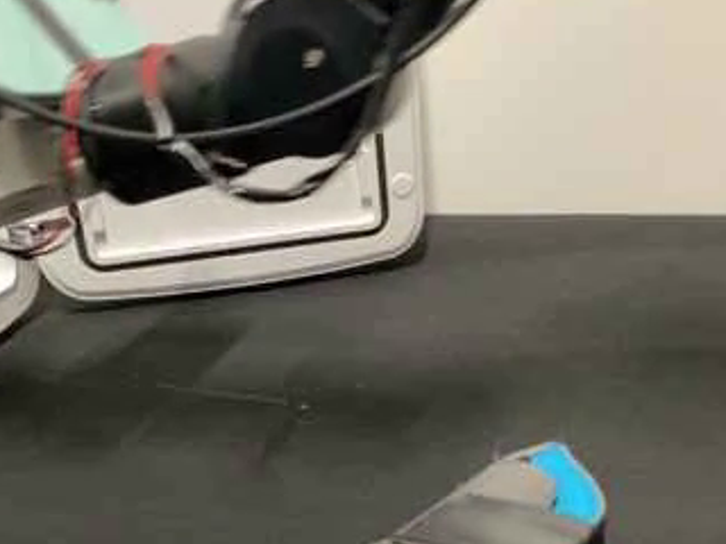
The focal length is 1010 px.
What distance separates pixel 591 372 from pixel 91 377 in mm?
283

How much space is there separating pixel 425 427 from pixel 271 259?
255 mm

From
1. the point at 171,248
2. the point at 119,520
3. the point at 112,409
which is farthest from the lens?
the point at 171,248

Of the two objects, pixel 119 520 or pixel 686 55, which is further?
pixel 686 55

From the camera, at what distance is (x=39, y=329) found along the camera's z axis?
0.668 m

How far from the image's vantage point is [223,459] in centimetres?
47.9

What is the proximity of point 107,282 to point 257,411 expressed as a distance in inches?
8.50

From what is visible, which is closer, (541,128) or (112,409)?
(112,409)

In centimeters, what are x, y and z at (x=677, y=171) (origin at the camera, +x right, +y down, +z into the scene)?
(24.2, -7.7, 78.5)

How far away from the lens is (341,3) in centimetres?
39.8

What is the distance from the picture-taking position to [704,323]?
58.7 cm

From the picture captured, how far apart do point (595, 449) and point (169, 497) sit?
0.638 feet

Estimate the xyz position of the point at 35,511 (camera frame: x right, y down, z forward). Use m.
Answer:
(-0.144, 0.106, 0.448)

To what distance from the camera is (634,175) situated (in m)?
0.795

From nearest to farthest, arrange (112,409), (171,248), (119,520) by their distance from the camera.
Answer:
(119,520), (112,409), (171,248)

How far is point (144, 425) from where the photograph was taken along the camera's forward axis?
1.708 feet

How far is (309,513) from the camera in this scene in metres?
0.425

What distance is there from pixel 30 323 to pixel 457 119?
356mm

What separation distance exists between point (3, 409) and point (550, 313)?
1.054 feet

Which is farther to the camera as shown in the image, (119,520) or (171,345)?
(171,345)

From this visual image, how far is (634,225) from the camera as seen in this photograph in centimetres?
78.2

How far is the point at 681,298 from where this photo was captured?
630 mm

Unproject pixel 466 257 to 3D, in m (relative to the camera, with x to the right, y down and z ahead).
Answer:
(0.076, -0.011, 0.744)
